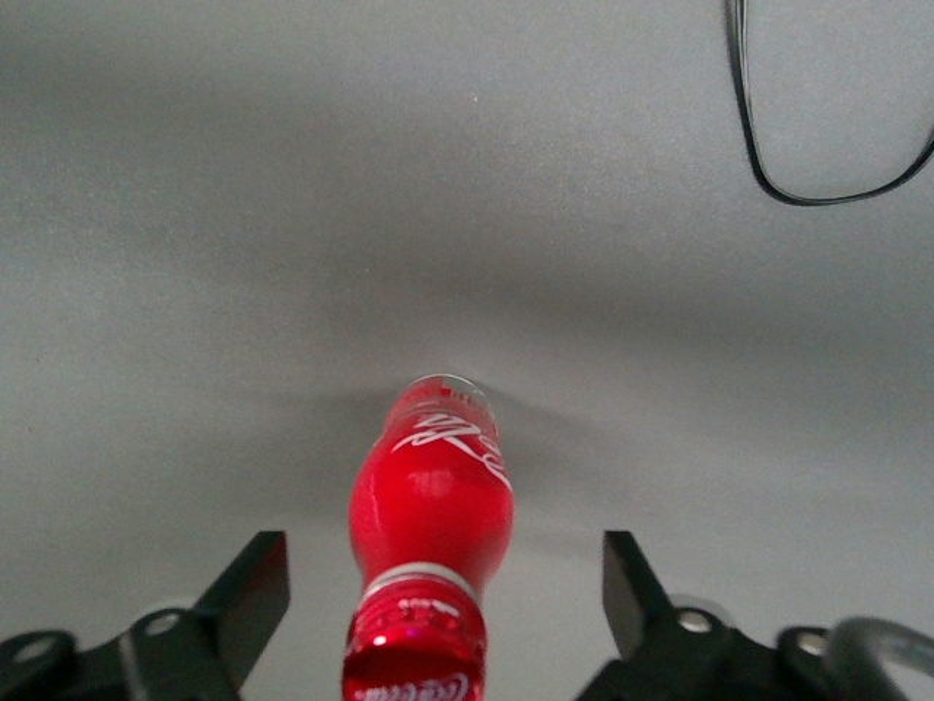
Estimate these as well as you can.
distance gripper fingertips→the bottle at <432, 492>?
I'd put it at 1.5 cm.
